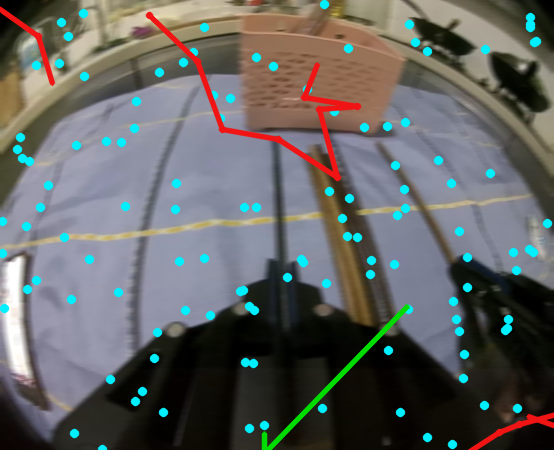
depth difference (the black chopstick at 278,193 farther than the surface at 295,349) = 9.1 centimetres
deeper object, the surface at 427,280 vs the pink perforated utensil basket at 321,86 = The pink perforated utensil basket at 321,86
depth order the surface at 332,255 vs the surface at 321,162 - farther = The surface at 321,162
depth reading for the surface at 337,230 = 14.2 centimetres
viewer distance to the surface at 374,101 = 18.4 centimetres
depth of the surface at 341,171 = 18.1 centimetres
